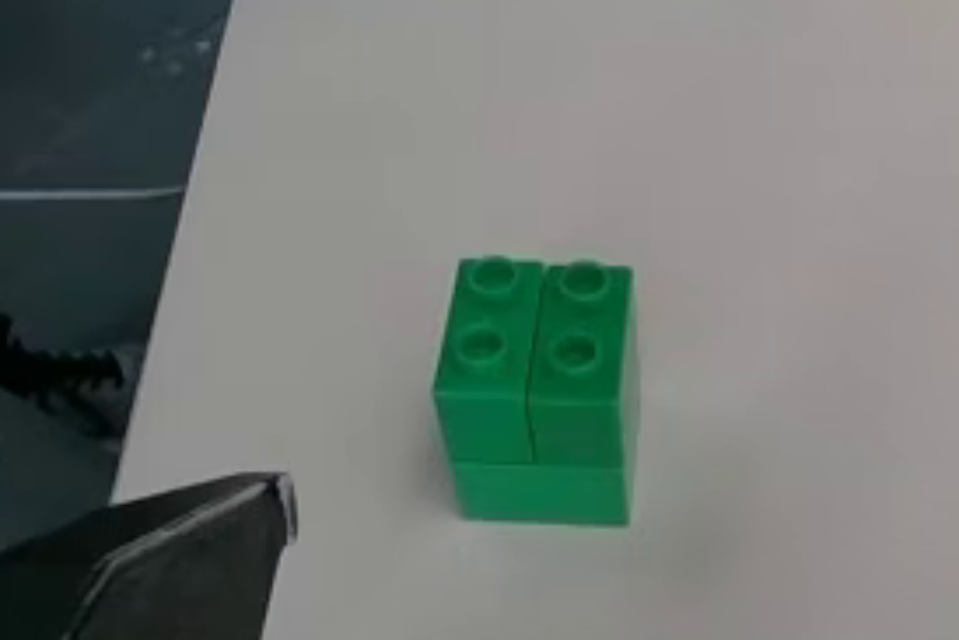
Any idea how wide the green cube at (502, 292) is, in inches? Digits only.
0.6

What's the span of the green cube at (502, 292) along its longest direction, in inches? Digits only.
1.4

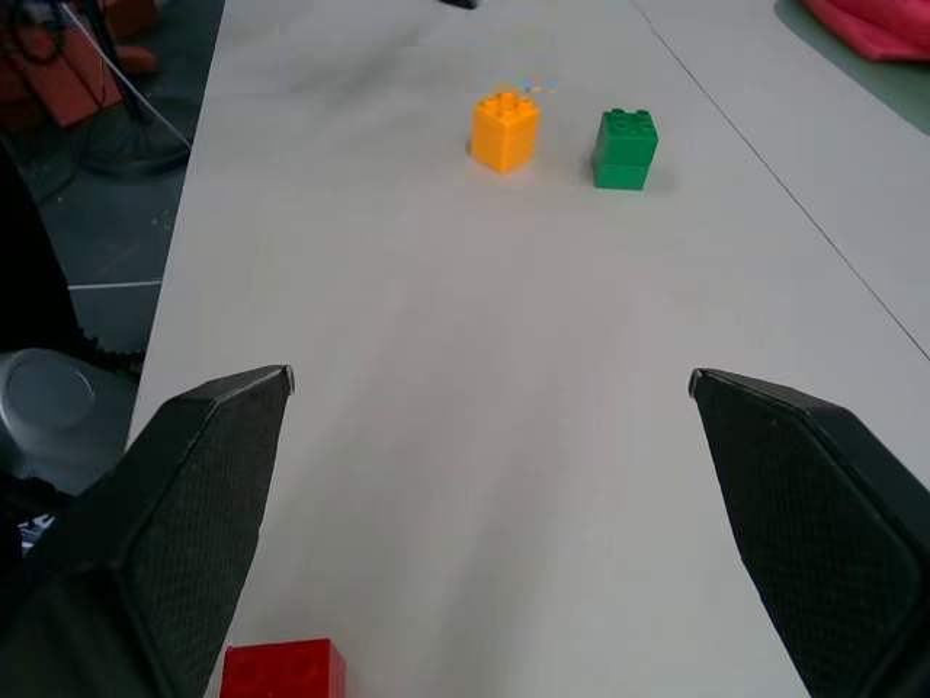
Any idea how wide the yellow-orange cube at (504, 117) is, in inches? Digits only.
1.6

